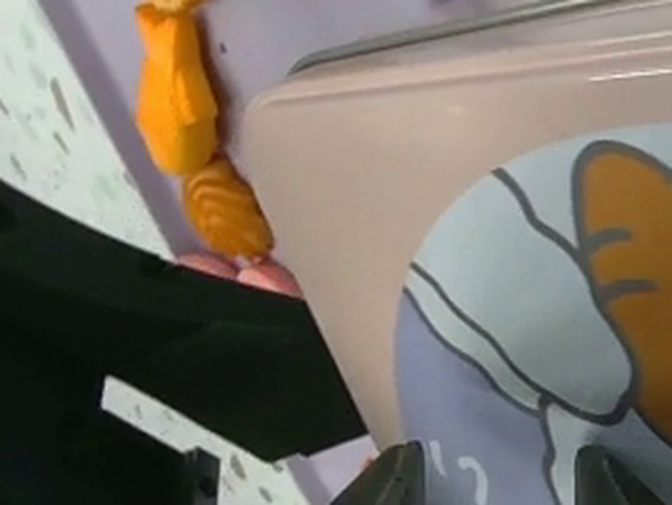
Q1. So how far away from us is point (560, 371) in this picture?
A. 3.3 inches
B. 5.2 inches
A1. B

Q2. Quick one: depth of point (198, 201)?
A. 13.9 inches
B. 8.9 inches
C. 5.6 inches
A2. A

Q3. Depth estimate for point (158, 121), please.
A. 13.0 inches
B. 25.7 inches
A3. A

